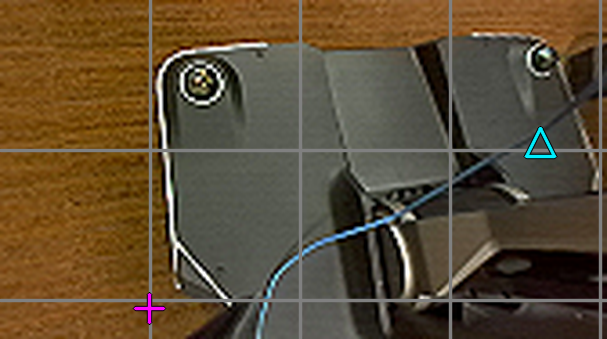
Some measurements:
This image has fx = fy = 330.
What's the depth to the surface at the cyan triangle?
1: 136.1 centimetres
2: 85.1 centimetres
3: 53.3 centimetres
3
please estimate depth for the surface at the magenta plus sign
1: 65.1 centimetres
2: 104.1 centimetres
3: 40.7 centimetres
1
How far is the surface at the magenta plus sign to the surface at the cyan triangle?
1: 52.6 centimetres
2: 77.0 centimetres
2
